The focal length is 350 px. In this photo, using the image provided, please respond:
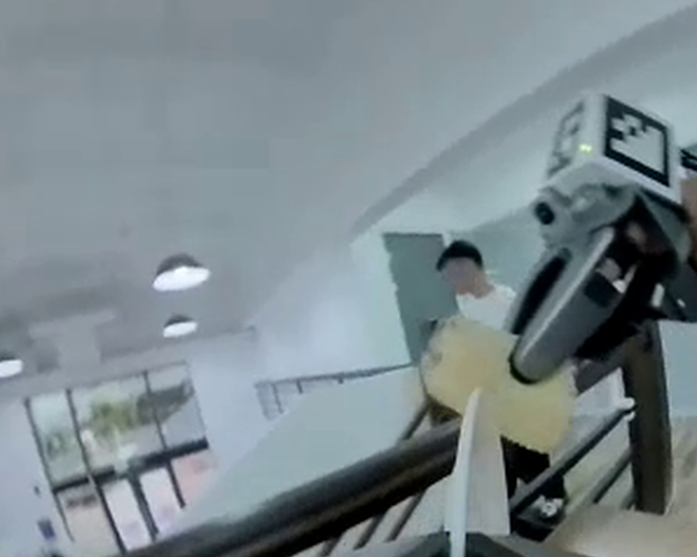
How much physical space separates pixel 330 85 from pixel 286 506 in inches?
126.32

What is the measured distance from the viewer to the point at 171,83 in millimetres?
2863

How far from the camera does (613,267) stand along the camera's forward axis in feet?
0.555

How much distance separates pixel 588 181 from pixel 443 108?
6.748ft

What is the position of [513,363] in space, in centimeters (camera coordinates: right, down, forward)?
(8.9, 4.5, 17.6)

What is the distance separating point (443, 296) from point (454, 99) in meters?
2.333

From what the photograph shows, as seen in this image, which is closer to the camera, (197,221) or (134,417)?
(197,221)

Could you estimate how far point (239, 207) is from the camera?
4.653 metres

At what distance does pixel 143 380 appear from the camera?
583.9cm

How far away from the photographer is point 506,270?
3.835m

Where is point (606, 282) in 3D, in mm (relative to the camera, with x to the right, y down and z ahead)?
(143, -4, 166)

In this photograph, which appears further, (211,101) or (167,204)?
(167,204)

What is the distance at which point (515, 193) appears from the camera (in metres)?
3.691

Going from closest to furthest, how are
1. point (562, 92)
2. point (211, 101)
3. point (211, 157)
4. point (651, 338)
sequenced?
point (651, 338)
point (562, 92)
point (211, 101)
point (211, 157)

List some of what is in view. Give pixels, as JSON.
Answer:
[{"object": "sponge", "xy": [487, 382]}, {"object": "plate", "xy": [464, 527]}]

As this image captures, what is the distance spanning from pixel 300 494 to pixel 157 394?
21.295 ft

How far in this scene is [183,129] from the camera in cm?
335.6

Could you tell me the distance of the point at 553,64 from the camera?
1389 millimetres
